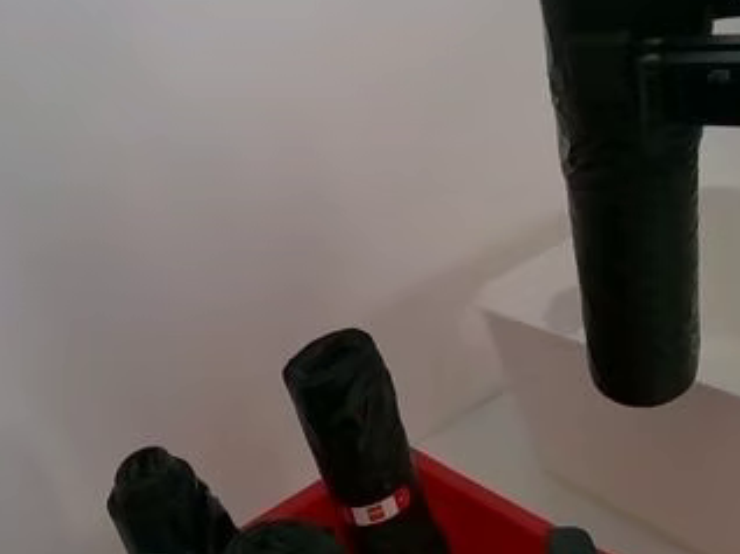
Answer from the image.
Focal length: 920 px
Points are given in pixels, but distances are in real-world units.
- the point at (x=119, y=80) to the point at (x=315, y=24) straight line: 12.2 cm.
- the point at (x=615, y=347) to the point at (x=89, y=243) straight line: 29.8 cm.
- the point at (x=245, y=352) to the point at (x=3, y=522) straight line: 16.5 cm.
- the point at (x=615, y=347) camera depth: 30.3 cm.
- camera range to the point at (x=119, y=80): 48.0 cm.
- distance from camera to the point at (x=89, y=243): 48.7 cm.
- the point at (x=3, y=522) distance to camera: 49.0 cm.
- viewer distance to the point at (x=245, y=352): 55.1 cm.
